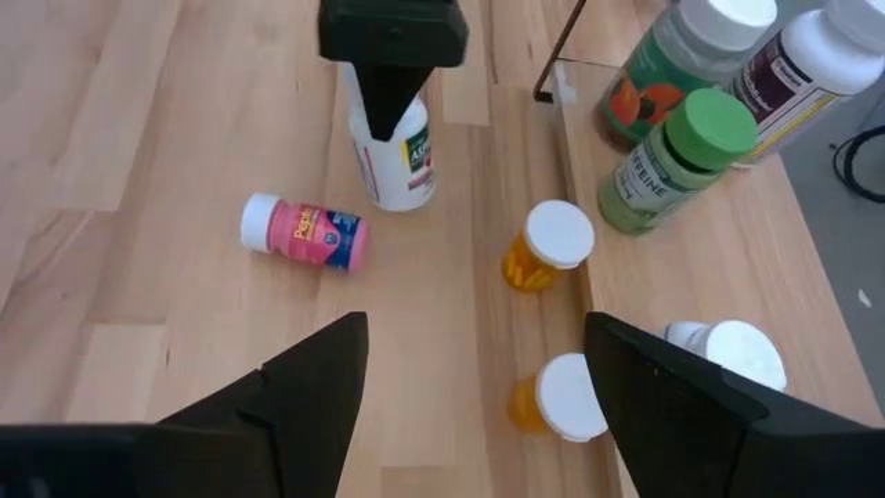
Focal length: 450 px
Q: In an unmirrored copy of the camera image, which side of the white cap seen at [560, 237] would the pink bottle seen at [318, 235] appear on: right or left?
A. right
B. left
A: B
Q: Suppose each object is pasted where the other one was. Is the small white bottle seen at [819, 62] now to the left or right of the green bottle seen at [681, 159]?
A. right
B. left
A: B
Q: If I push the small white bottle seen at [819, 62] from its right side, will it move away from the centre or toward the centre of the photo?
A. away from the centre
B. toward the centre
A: B
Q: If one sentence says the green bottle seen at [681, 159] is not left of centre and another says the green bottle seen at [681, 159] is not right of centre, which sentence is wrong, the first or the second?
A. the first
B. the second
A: B
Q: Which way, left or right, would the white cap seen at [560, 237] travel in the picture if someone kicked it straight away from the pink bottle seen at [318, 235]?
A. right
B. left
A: A
